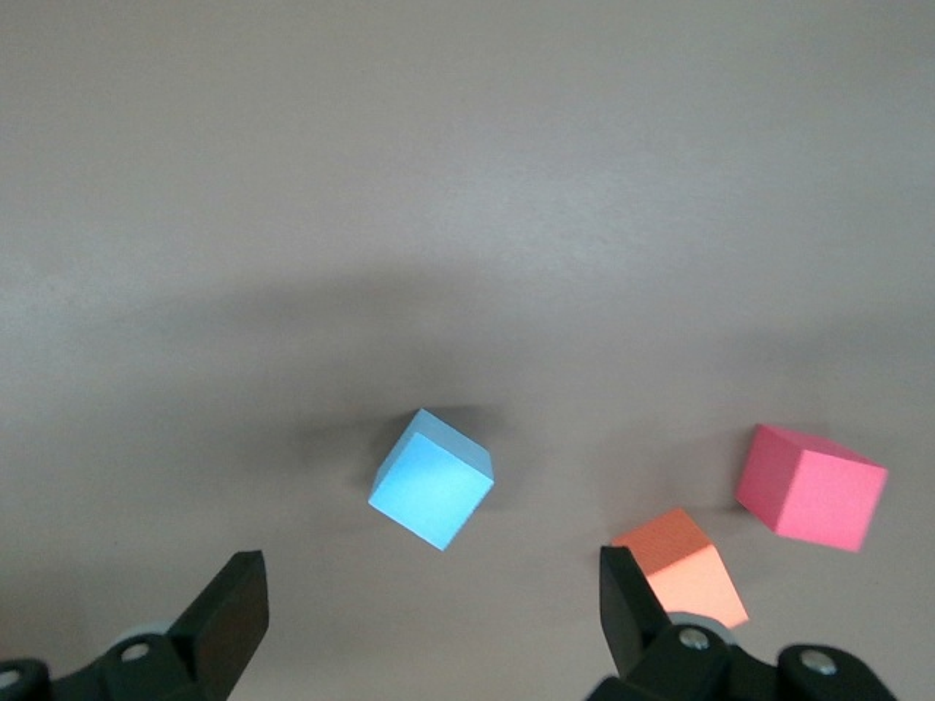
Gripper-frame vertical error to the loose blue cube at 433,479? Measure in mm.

44 down

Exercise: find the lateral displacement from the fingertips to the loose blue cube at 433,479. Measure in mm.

12 to the left

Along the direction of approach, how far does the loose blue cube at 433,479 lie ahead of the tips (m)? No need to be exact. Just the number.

0.20

